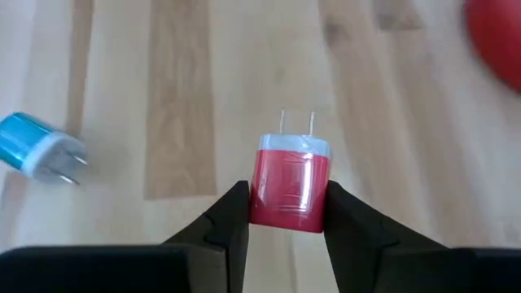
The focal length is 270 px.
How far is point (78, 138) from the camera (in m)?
0.175
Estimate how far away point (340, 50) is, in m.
0.199
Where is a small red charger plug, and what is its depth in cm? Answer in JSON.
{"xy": [294, 155], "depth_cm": 9.5}
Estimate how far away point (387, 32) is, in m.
0.205
